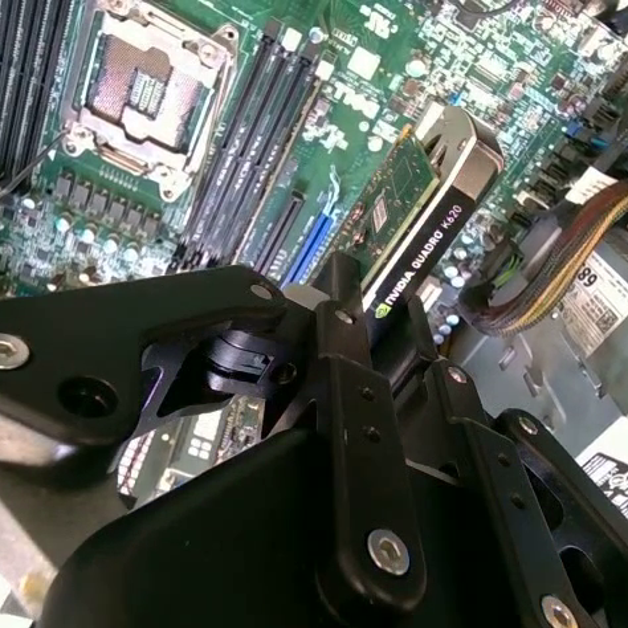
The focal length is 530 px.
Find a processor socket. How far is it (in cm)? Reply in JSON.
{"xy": [154, 85], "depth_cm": 27.3}
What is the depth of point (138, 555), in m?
0.06
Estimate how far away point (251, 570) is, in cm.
6.1
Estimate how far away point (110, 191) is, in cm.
30.4
